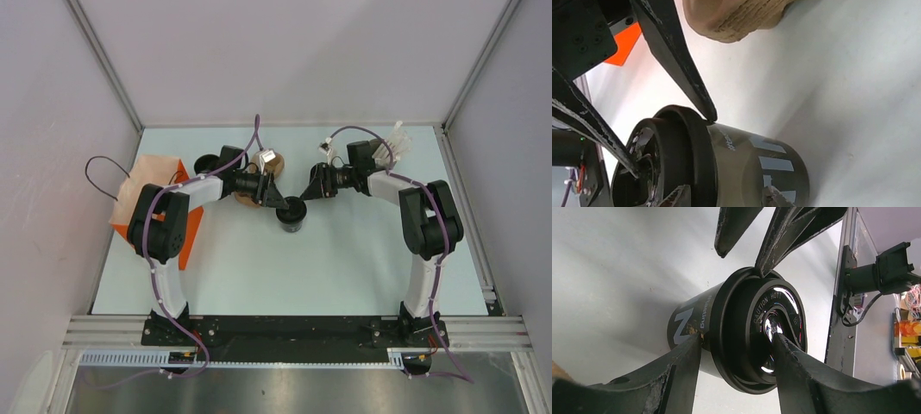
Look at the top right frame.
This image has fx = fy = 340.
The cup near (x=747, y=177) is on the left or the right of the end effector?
Right
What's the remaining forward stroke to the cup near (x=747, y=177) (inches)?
0.7 inches
